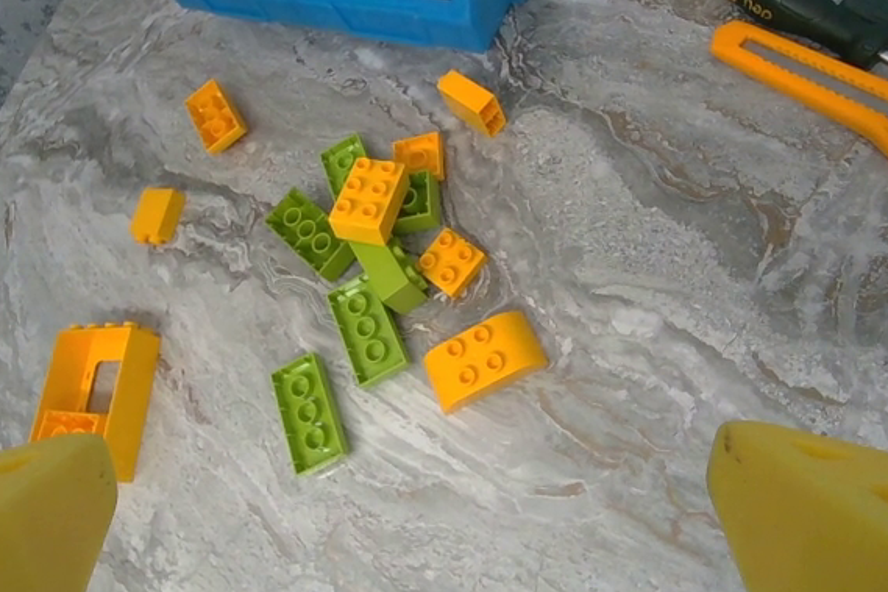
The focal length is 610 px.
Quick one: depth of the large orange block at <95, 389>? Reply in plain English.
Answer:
The camera is separated from the large orange block at <95, 389> by 43.5 cm.
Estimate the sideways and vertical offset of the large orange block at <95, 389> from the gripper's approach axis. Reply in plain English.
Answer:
To center the large orange block at <95, 389> on the tool axis, the gripper moves 22.2 cm to the left and 22.1 cm down.
